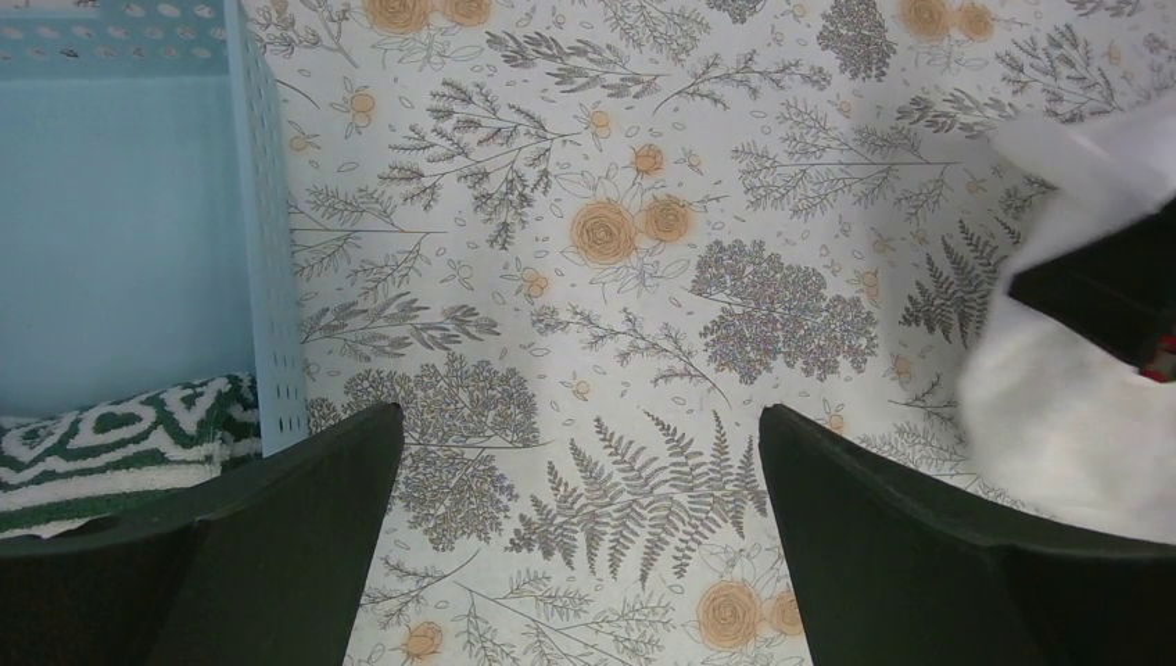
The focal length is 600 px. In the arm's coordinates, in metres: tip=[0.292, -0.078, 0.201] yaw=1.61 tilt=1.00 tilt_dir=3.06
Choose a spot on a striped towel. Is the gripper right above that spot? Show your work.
Striped towel: pixel (96, 458)
Going straight down, the gripper lands at: (522, 411)
Error right in the image ≈ -0.174 m
Error up in the image ≈ -0.019 m
Image right, in the arm's axes = (cos(yaw), sin(yaw)) = (cos(1.61), sin(1.61)) = (-0.039, 0.999)
Image up, in the arm's axes = (-sin(yaw), cos(yaw)) = (-0.999, -0.039)
Move = error right × image right + error up × image up = -0.174 × (-0.039, 0.999) + (-0.019) × (-0.999, -0.039) = (0.026, -0.173) m
Goal = tip + move = (0.292, -0.078) + (0.026, -0.173) = (0.318, -0.251) m
Length of the move = √(0.026² + (-0.173)²) = 0.175 m
Lined up (within 0.02 m)? 0.175 ≥ 0.02, so no
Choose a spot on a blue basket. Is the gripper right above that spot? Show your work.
Blue basket: pixel (149, 297)
Going straight down, the gripper lands at: (522, 411)
Error right in the image ≈ -0.196 m
Error up in the image ≈ 0.058 m
Image right, in the arm's axes = (cos(yaw), sin(yaw)) = (cos(1.61), sin(1.61)) = (-0.039, 0.999)
Image up, in the arm's axes = (-sin(yaw), cos(yaw)) = (-0.999, -0.039)
Move = error right × image right + error up × image up = -0.196 × (-0.039, 0.999) + 0.058 × (-0.999, -0.039) = (-0.050, -0.198) m
Goal = tip + move = (0.292, -0.078) + (-0.050, -0.198) = (0.242, -0.276) m
Length of the move = √((-0.050)² + (-0.198)²) = 0.204 m
Lined up (within 0.02 m)? 0.204 ≥ 0.02, so no
